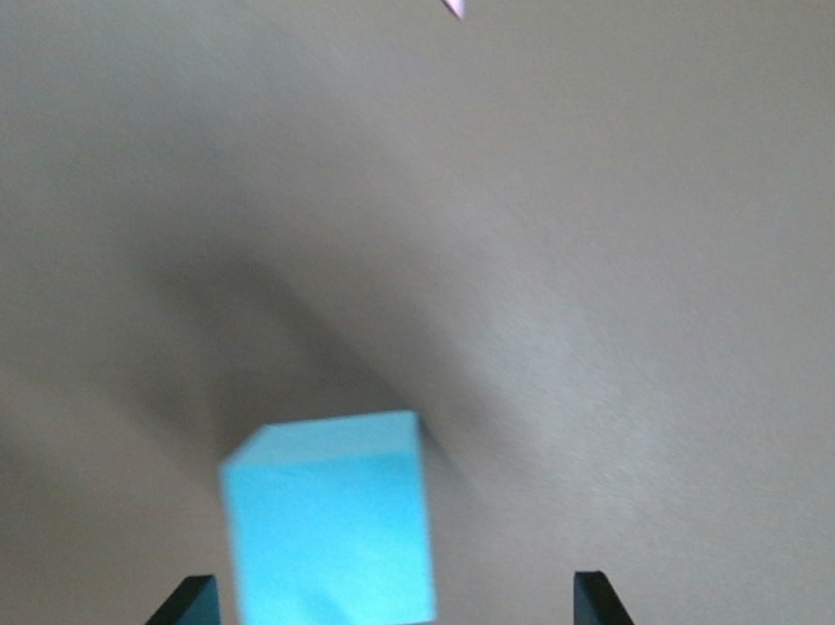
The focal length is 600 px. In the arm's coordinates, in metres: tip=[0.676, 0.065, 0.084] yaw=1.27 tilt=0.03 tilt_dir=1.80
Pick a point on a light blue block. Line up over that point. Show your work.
Light blue block: at (325, 502)
Where the gripper would land: (400, 542)
Offset right in the image ≈ -0.023 m
Offset up in the image ≈ 0.013 m
Image right, in the arm's axes = (cos(yaw), sin(yaw)) = (cos(1.27), sin(1.27)) = (0.296, 0.955)
Image up, in the arm's axes = (-sin(yaw), cos(yaw)) = (-0.955, 0.296)
Move = offset right × image right + offset up × image up = -0.023 × (0.296, 0.955) + 0.013 × (-0.955, 0.296) = (-0.019, -0.018) m
New position = tip + move = (0.676, 0.065) + (-0.019, -0.018) = (0.657, 0.047) m
Length of the move = √((-0.019)² + (-0.018)²) = 0.026 m
Lined up already (within 0.02 m)? 0.026 ≥ 0.02, so no
